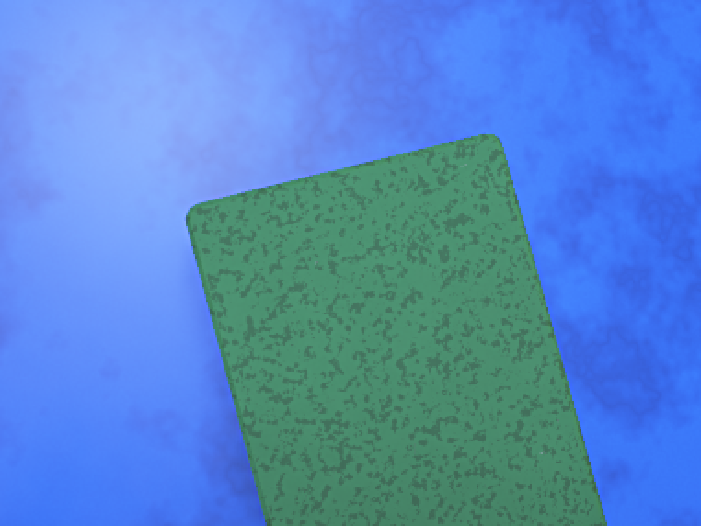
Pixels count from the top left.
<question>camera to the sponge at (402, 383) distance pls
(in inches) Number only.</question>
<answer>6.9</answer>
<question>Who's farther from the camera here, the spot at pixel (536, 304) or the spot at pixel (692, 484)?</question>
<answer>spot at pixel (692, 484)</answer>
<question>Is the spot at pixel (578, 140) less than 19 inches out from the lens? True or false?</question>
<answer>True</answer>
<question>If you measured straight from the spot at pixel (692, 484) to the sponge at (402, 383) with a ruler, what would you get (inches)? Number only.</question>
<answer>4.0</answer>
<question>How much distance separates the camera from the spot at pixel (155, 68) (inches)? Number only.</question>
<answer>8.1</answer>
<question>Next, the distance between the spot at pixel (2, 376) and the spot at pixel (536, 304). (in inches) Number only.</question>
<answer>4.9</answer>
